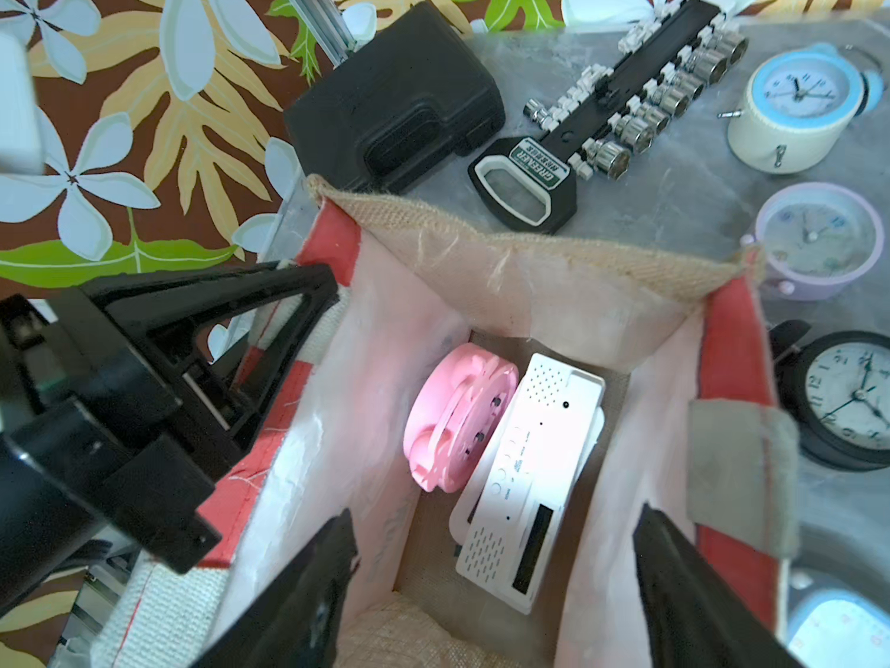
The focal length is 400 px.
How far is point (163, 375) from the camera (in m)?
0.121
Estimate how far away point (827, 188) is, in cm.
31.3
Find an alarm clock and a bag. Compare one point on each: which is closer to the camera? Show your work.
Alarm clock: pixel (807, 93), depth ≈ 33.1 cm
Bag: pixel (704, 366), depth ≈ 14.1 cm
Comparison: 14.1 < 33.1
Answer: bag
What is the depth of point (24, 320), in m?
0.135
